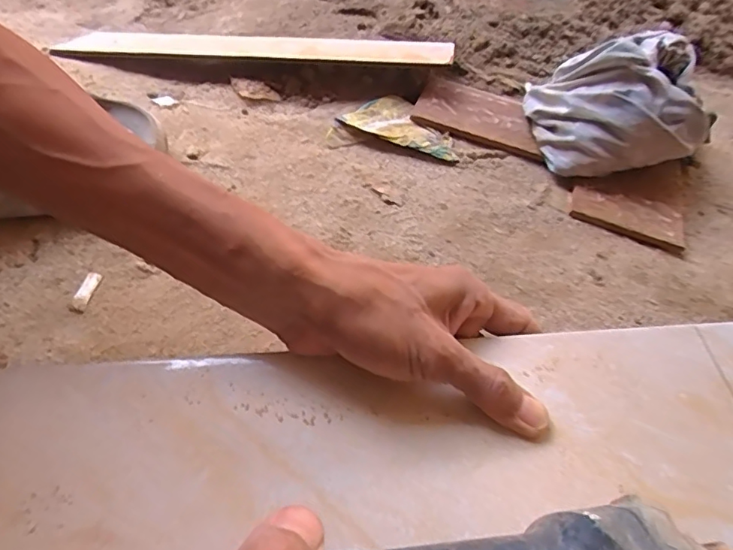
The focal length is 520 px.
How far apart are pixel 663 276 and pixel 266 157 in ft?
1.31

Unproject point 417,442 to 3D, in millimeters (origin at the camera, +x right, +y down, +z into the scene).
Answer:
(25, 84, 258)

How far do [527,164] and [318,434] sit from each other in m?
0.41

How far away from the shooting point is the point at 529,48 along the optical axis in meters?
0.68

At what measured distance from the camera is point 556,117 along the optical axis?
536mm

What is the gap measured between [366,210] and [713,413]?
1.008 feet

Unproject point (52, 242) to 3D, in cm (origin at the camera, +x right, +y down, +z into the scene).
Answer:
(-26.8, -2.8, 44.1)

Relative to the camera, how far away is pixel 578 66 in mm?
522

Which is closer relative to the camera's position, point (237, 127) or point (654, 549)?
point (654, 549)

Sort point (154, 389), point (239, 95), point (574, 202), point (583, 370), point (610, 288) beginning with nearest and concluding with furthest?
point (154, 389)
point (583, 370)
point (610, 288)
point (574, 202)
point (239, 95)

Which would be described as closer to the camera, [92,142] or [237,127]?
[92,142]

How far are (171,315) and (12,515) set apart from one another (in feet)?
0.64

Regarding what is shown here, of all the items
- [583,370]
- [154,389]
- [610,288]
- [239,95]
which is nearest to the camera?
[154,389]

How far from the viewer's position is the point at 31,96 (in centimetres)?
26.3

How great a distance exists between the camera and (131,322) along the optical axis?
1.306 feet

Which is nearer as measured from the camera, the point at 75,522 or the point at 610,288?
the point at 75,522

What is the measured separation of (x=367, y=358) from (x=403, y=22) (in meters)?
0.59

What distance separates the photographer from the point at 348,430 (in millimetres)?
259

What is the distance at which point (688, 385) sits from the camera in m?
0.29

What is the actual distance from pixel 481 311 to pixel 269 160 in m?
0.32

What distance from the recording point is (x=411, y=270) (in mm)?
272

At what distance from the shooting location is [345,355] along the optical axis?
254mm

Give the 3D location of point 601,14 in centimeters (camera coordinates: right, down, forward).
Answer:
(32.2, -35.7, 70.9)
